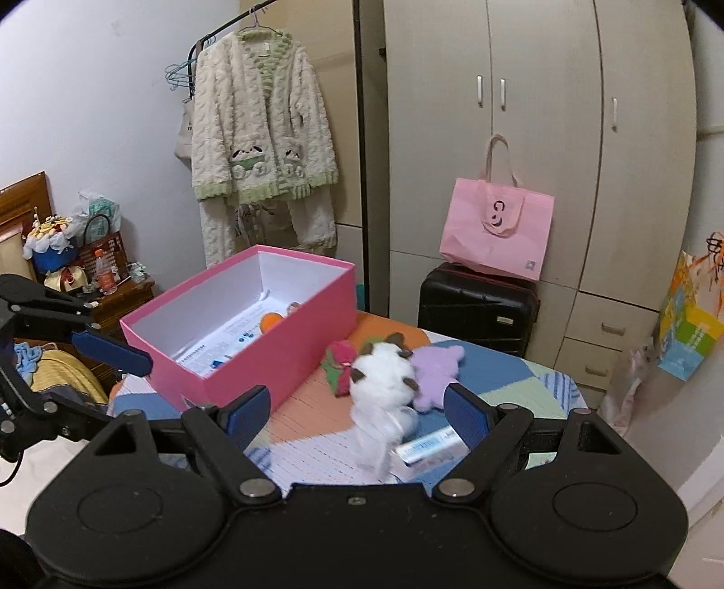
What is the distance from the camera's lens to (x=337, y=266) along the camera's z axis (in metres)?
0.511

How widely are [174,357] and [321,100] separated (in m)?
1.098

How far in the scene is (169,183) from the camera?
4.526 feet

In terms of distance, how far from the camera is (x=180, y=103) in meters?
1.236

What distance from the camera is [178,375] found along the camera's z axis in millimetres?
315

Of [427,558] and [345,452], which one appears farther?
[345,452]

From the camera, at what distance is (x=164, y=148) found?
1284 mm

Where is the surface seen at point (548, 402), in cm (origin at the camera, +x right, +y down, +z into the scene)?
(25.8, 11.7, 38.9)

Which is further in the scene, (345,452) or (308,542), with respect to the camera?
(345,452)

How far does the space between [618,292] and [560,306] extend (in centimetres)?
22.5

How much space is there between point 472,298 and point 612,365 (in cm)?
68.0

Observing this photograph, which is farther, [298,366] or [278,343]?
[298,366]

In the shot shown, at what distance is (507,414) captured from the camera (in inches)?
3.61

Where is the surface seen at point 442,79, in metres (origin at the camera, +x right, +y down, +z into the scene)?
(0.274, -0.750, 0.857)

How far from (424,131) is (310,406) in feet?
3.151

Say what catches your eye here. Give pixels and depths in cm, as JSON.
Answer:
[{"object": "lilac star-shaped plush", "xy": [436, 369], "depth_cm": 40.4}, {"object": "patchwork-covered table", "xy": [316, 435], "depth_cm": 36.7}, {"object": "white plush toy", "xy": [385, 376], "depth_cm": 36.3}, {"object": "small white-and-blue carton", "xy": [430, 446], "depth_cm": 29.9}, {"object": "black suitcase", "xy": [477, 312], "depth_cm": 94.3}, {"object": "pink tote bag", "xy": [495, 229], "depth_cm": 91.1}]

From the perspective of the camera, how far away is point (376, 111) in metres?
1.210

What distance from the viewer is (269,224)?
1.597m
